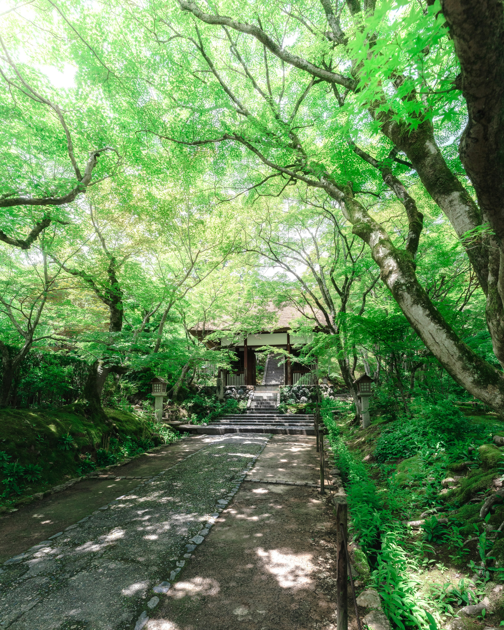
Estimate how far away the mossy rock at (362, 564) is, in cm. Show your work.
Endpoints: (353, 549), (369, 578)
Actual size ≈ 34.5 cm
Apparent size = √((369 − 353)² + (578 − 549)²) = 33 px
Focal length ≈ 300 px
Depth = focal length × actual size ÷ apparent size = 300 × 34.5 ÷ 33 = 313.6 cm
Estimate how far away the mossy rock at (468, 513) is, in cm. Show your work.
Endpoints: (455, 517), (480, 508)
Actual size ≈ 30.9 cm
Apparent size = √((480 − 455)² + (517 − 508)²) = 27 px
Depth = focal length × actual size ÷ apparent size = 300 × 30.9 ÷ 27 = 343.3 cm
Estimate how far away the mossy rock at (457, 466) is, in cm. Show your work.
Endpoints: (446, 468), (468, 463)
Actual size ≈ 33.3 cm
Apparent size = √((468 − 446)² + (468 − 463)²) = 23 px
Depth = focal length × actual size ÷ apparent size = 300 × 33.3 ÷ 23 = 434.3 cm
